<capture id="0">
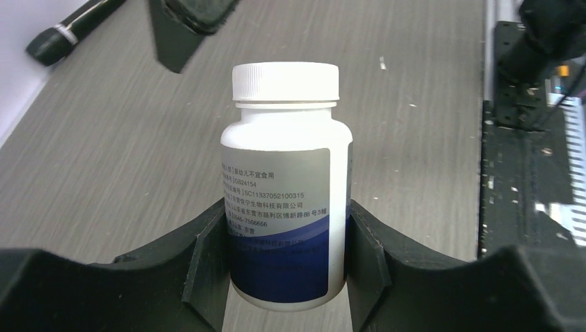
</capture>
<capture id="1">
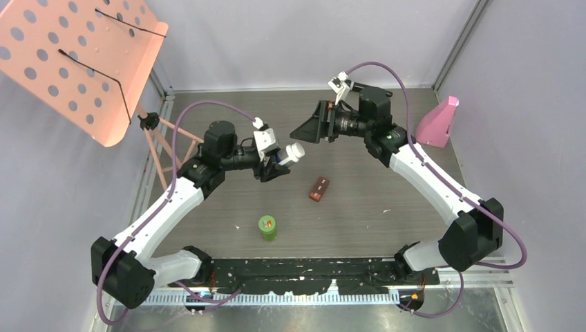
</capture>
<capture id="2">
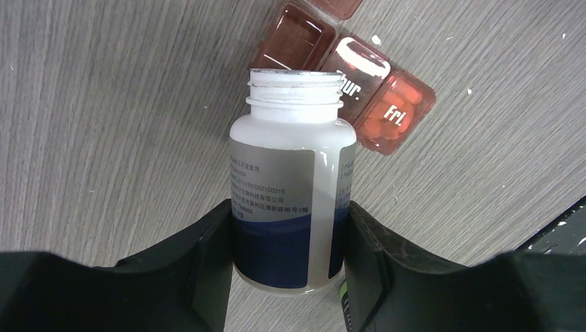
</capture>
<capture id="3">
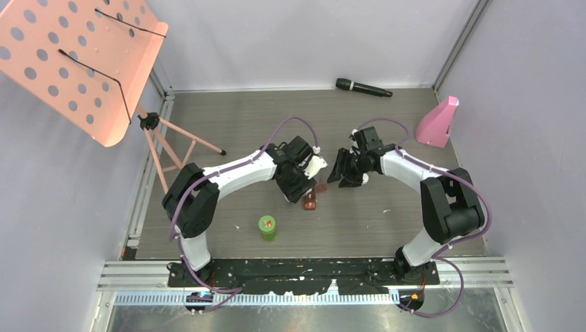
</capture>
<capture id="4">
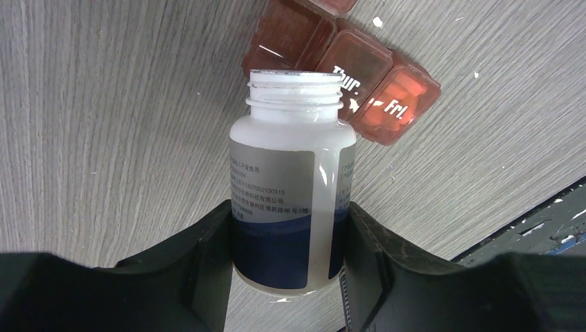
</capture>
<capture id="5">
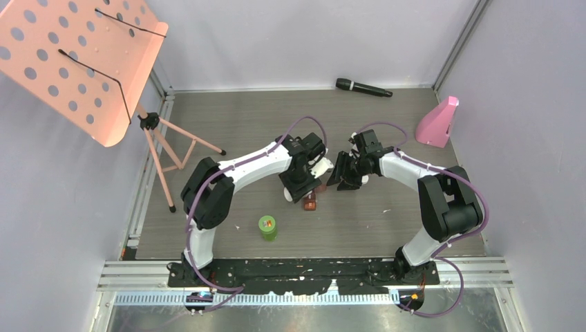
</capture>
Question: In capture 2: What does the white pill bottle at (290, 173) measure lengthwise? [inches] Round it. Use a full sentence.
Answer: The longest measurement of the white pill bottle at (290, 173) is around 3 inches.

